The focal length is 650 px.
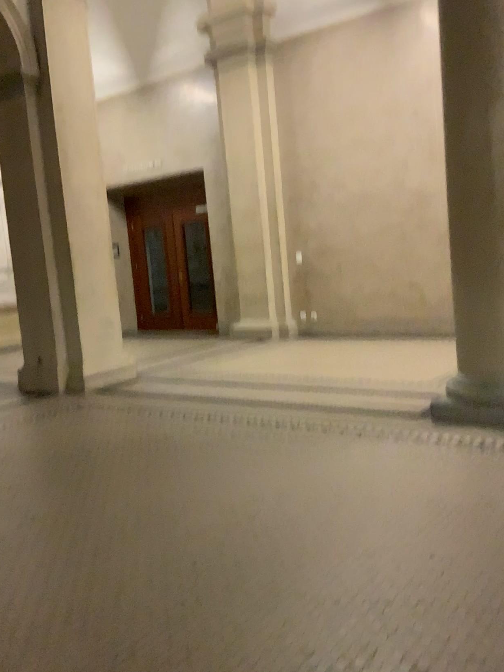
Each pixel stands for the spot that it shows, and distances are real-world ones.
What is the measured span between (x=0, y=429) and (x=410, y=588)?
3.67m

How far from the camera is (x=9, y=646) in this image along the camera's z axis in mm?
2053

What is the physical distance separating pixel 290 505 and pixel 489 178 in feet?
7.94

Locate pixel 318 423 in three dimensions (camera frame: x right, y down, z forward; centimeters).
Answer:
(45, 60, 447)

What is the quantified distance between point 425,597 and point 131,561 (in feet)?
3.67

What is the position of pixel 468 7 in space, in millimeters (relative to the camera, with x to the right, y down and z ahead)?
(1331, -2018, 3968)

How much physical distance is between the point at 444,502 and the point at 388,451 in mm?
842

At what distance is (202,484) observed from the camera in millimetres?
3390

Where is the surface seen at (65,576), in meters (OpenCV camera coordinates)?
(-0.71, 0.91, 2.49)

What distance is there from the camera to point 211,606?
7.17 ft

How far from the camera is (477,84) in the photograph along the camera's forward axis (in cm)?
401

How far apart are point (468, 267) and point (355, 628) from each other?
2762 mm

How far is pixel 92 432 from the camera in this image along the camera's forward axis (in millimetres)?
4649

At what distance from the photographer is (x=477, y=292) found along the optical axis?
13.7 feet

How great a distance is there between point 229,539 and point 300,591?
0.52m

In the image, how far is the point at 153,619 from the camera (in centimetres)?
214

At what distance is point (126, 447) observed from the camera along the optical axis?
4.19 metres

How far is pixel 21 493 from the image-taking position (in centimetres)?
350
